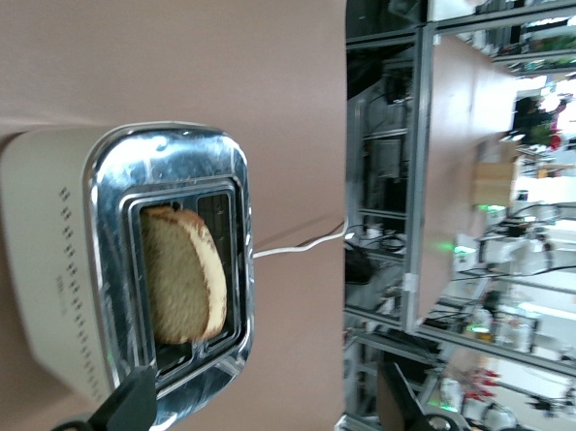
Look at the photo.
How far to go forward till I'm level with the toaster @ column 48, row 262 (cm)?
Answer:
12.5 cm
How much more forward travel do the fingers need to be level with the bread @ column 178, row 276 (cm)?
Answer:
11.4 cm
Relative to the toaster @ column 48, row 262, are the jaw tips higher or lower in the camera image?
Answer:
lower
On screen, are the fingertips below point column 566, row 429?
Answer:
no
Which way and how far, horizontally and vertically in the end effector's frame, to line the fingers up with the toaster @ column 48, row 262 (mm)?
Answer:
174 mm to the left, 24 mm up
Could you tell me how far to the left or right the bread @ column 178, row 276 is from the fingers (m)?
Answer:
0.071 m to the left
